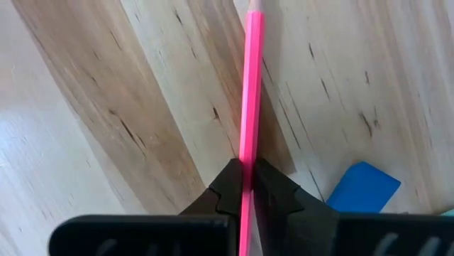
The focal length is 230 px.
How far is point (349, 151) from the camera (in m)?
0.106
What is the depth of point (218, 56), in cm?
10.0
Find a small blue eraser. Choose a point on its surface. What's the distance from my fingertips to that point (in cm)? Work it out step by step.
Where the fingertips would meet: pixel (249, 170), depth: about 11.0 cm
Small blue eraser: pixel (363, 188), depth: about 10.5 cm
Ahead = object depth - fingertip depth = 10.5 - 11.0 = -0.5 cm
Right of the fingertips: about 5.2 cm
Down from the fingertips: about 0.8 cm
Distance = sqrt(ahead^2 + right^2 + down^2) = sqrt((-0.5)^2 + 5.2^2 + 0.8^2) = 5.3 cm
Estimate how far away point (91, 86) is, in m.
0.105
